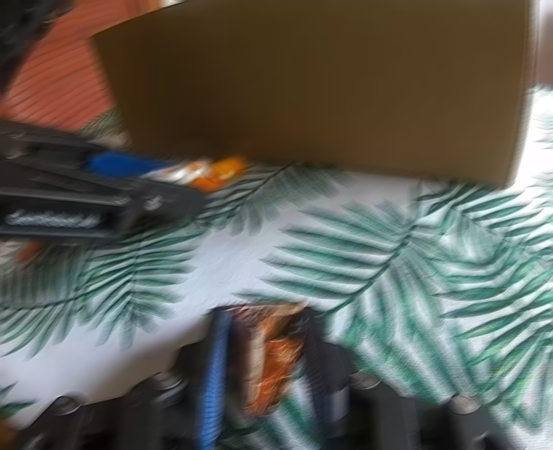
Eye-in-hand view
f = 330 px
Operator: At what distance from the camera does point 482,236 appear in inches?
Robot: 5.8
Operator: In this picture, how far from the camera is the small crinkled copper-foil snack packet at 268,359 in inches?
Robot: 3.5
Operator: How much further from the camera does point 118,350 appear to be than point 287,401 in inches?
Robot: 1.0
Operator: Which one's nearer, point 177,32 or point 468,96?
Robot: point 468,96
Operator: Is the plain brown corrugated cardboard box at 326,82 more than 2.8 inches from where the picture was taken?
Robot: yes
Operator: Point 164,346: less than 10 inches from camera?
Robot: yes
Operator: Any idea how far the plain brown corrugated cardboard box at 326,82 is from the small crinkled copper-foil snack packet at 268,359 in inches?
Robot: 5.9
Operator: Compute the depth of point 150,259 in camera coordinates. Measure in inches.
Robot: 6.8
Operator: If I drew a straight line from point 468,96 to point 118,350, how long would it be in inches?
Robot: 8.4
